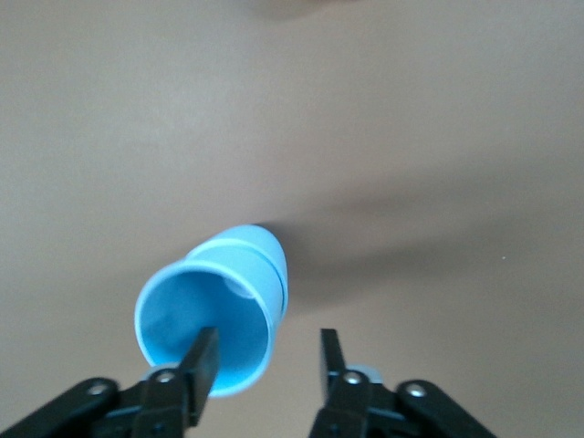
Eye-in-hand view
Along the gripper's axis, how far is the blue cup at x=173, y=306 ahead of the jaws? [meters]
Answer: 0.070m
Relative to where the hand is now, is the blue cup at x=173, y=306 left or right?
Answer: left
